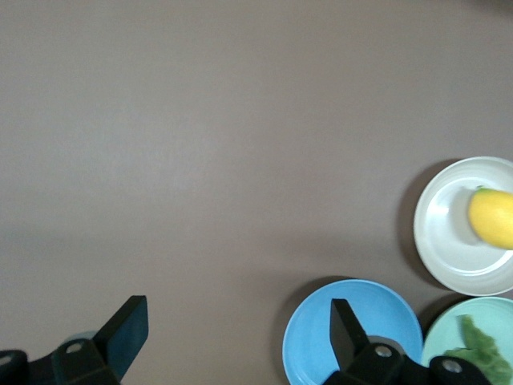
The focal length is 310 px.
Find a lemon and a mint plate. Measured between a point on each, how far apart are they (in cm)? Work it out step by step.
Lemon: pixel (491, 216), depth ≈ 41.3 cm
Mint plate: pixel (441, 329), depth ≈ 44.2 cm
Gap in the image plane ≈ 17.1 cm
Depth gap = 44.2 − 41.3 = 2.9 cm
Distance = √(gap in the image plane² + depth gap²) = √(17.1² + 2.9²) = 17.3 cm
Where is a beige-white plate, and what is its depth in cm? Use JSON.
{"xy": [445, 241], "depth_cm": 45.1}
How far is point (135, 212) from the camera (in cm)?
44.5
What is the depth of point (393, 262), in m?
0.459
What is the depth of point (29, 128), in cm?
43.8
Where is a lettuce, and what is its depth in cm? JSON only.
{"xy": [482, 354], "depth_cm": 44.2}
